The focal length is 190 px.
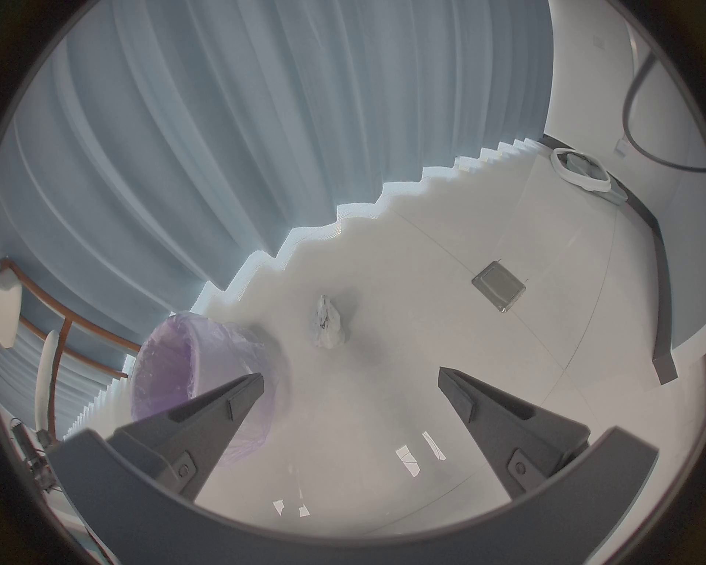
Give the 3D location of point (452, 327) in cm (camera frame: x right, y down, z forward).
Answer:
(22.9, 10.0, 39.9)

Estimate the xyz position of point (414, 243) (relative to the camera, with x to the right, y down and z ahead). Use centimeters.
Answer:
(18.9, -12.0, 55.2)

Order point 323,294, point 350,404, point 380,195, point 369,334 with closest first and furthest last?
point 350,404
point 369,334
point 323,294
point 380,195

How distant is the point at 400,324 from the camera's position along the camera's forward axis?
0.431 metres

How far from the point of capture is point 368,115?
0.428 metres

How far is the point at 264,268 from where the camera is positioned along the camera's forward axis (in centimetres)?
63.3

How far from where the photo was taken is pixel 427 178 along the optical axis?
72.8 cm

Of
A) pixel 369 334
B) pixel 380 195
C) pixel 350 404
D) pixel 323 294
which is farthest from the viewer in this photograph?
pixel 380 195

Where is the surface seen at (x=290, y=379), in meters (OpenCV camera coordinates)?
(-0.146, 0.228, 0.409)

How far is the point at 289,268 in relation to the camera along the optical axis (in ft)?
1.983

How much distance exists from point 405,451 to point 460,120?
1.115 m

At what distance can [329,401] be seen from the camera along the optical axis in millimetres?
368

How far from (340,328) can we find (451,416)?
0.302 m

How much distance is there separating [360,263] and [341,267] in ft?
0.189

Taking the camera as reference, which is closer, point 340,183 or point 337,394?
point 337,394

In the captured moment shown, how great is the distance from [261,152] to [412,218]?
50.2cm

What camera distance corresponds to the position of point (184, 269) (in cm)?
52.0

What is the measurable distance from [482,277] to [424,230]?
23.1cm

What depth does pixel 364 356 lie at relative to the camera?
0.409 meters

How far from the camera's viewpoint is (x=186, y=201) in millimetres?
383

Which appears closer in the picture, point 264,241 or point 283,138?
point 283,138

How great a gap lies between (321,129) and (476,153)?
79.0 cm
